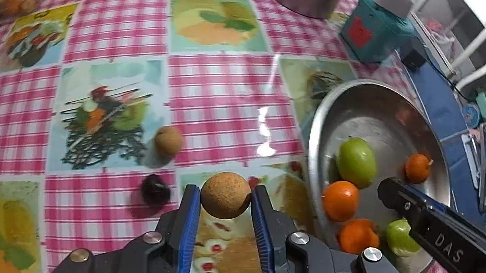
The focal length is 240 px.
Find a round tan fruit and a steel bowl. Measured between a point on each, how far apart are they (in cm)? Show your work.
Round tan fruit: pixel (225, 194), depth: about 11.0 cm
Steel bowl: pixel (373, 102), depth: about 25.2 cm
Offset in the image plane: about 19.0 cm
Depth offset = 25.2 - 11.0 = 14.2 cm
Total distance = sqrt(offset in the image plane^2 + depth offset^2) = sqrt(19.0^2 + 14.2^2) = 23.7 cm
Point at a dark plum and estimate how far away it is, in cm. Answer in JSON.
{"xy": [155, 189], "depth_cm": 16.7}
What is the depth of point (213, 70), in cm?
24.6
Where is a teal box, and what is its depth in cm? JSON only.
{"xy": [375, 31], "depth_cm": 25.4}
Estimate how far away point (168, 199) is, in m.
0.175
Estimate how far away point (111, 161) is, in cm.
18.9
